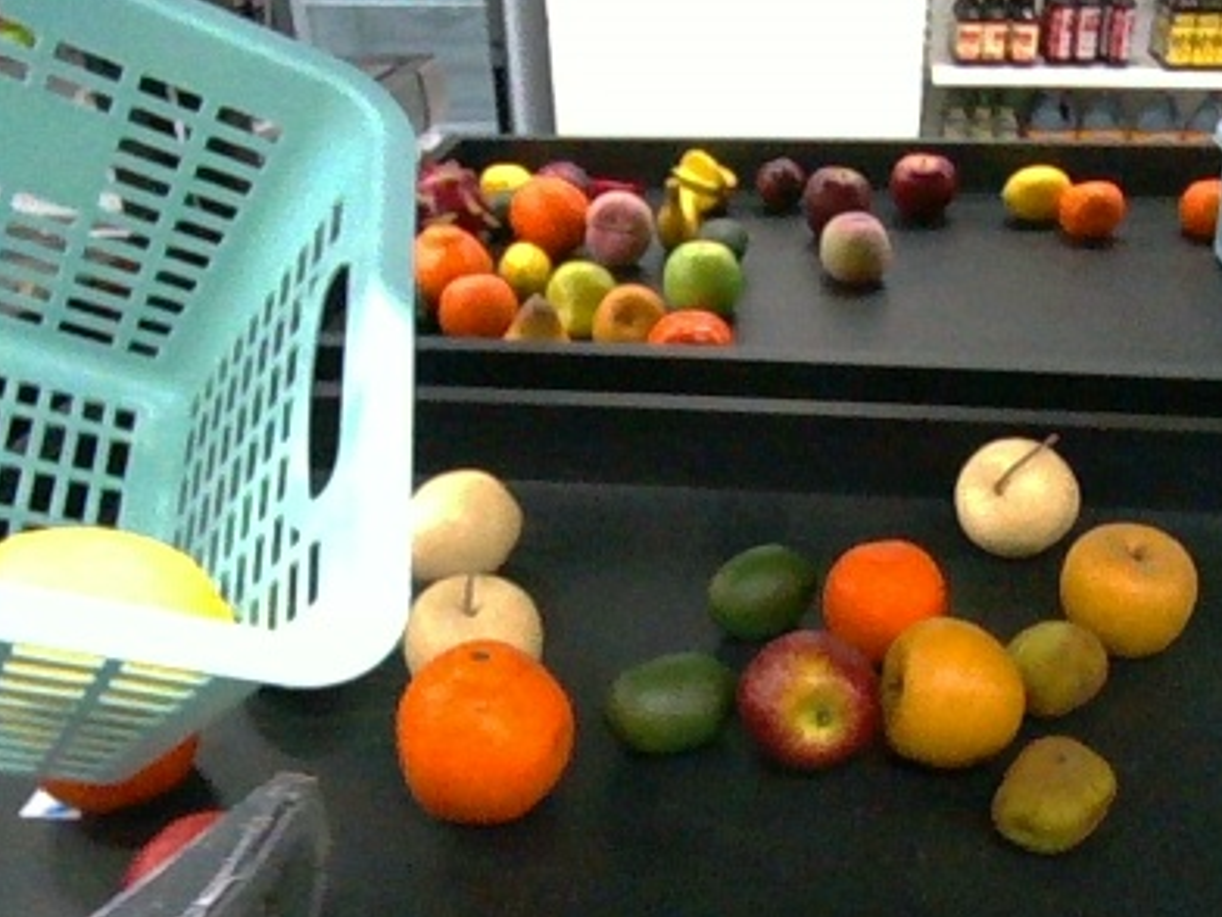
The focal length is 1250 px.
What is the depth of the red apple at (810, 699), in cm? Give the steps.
Physical size: about 8.0 cm
Opposite edges: (750, 729), (873, 668)
Size in the image = sqrt((873 - 750)^2 + (729 - 668)^2) = 137 px
Distance = focal length * physical size / size in the image = 1250 * 8.0 / 137 = 73.0 cm
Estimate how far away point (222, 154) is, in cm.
53.3
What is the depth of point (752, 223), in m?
1.593
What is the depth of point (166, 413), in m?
0.592
